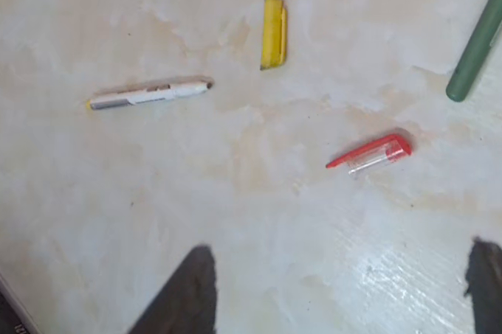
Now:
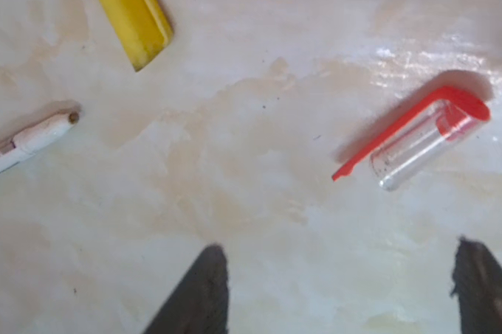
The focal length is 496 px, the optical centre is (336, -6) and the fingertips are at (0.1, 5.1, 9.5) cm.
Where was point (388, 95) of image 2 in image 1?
[368, 131]
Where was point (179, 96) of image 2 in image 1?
[269, 95]
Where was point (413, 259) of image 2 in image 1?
[346, 238]
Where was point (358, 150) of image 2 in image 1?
[343, 157]
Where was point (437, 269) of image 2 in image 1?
[357, 250]
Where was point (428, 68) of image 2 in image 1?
[391, 123]
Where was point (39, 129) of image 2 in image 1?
[187, 84]
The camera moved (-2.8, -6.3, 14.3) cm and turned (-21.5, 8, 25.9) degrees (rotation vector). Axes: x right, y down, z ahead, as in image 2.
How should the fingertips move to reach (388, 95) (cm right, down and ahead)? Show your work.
In image 1: (368, 131)
Lens distortion: small
Without the rotation = (368, 131) rotated by (21.5, -8, -25.9) degrees = (314, -64)
Shift in y = -64 - 95 = -159 px
Pixels from centre = -64 - (-6) = -58 px
Depth = (focal length * move down - pixels from centre * move ahead) / shift = (496 * (-6.3) - (-58) * 14.3) / (-159) = (-3124.8 - (-829.4)) / (-159) = -2295.4 / (-159) = 14.4 cm
Right of the camera = (x - centre x) * depth / focal length = (388 - 336) * 14.4 / 496 = 1.5 cm
Down from the camera = (y - centre y) * depth / focal length = (95 - (-6)) * 14.4 / 496 = 2.9 cm
Offset = (right, down, depth) - fingertips = (1.5, 2.9, 14.4) - (0.1, 5.1, 9.5) = (1.4, -2.2, 4.9) cm
Between the fingers? no
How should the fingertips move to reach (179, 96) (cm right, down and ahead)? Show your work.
In image 1: (269, 95)
Lens distortion: small
Without the rotation = (269, 95) rotated by (21.5, -8, -25.9) degrees = (210, -52)
Shift in y = -52 - 96 = -148 px
Pixels from centre = -52 - (-6) = -46 px
Depth = (focal length * move down - pixels from centre * move ahead) / shift = (496 * (-6.3) - (-46) * 14.3) / (-148) = (-3124.8 - (-657.8)) / (-148) = -2467 / (-148) = 16.7 cm
Right of the camera: about -5.3 cm
Down from the camera: about 3.2 cm
Offset = (right, down, depth) - fingertips = (-5.3, 3.2, 16.7) - (0.1, 5.1, 9.5) = (-5.4, -1.9, 7.2) cm
Between the fingers? no
